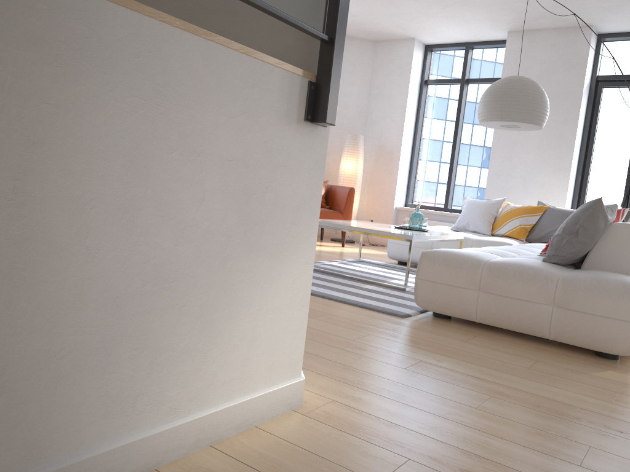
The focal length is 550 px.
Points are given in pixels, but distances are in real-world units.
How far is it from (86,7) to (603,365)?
2774mm

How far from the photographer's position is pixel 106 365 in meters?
1.18

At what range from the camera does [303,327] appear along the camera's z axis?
69.6 inches

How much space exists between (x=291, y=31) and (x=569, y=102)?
5.90 meters

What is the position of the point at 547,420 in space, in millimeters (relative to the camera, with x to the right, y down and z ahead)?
(820, 651, 1927)

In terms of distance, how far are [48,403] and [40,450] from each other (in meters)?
0.09

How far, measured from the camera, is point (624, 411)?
6.91 feet

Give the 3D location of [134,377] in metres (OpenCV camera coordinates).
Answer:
(-0.41, 0.32, 1.25)

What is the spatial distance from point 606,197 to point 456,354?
17.0 feet

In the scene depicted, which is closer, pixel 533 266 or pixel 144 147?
pixel 144 147

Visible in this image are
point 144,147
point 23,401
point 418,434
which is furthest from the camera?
point 418,434

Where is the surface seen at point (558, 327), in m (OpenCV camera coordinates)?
(1.32, 0.49, 2.94)

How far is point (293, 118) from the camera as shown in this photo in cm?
158

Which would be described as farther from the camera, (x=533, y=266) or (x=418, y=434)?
(x=533, y=266)

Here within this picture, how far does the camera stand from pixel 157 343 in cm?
129

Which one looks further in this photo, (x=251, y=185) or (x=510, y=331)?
(x=510, y=331)

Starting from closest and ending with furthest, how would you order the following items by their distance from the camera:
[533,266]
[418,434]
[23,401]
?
[23,401] < [418,434] < [533,266]

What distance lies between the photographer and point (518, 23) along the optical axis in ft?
21.8

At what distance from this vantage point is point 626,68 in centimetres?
664

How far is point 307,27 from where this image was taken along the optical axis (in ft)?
4.94

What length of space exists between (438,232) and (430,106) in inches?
143

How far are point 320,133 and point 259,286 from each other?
1.69 ft

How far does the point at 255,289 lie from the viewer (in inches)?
60.9
